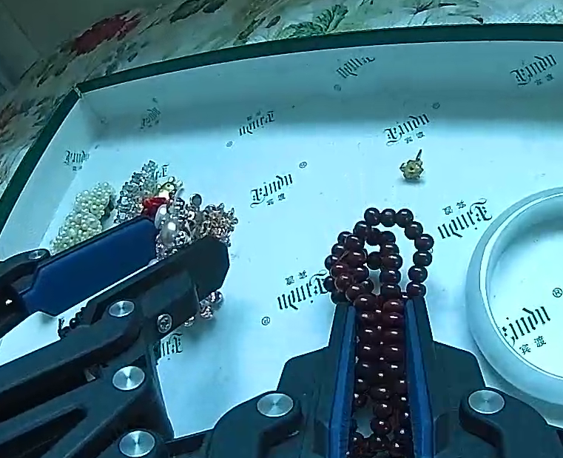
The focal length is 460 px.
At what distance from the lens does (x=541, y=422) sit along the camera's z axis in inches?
2.50

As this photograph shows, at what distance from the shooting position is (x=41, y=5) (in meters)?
0.54

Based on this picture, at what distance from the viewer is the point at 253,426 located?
74 millimetres

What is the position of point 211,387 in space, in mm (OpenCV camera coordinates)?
(-26, 54, 150)

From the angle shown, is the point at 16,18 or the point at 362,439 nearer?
the point at 362,439

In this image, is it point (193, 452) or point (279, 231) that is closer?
point (193, 452)

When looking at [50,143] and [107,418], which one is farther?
[50,143]

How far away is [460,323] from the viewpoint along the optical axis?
0.412 feet

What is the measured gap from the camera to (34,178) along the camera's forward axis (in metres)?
0.23

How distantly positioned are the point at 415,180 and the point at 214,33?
0.756 ft

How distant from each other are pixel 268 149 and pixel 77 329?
122 millimetres

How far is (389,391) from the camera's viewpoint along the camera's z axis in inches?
4.30

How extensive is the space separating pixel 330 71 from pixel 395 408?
133mm

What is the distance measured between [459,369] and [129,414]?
2.61 inches

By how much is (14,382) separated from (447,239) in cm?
13.1

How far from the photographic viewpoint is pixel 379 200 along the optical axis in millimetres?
160

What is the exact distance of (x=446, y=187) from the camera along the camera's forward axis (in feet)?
0.50

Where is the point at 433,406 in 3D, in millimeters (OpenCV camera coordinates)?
(26, 32, 74)

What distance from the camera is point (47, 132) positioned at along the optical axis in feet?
0.79

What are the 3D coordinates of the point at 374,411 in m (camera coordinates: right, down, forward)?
(0.023, 0.048, 0.111)

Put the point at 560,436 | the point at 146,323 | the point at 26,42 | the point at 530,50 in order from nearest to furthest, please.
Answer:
the point at 560,436 < the point at 146,323 < the point at 530,50 < the point at 26,42

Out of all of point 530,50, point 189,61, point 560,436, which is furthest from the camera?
point 189,61

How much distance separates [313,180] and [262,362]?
0.238 feet
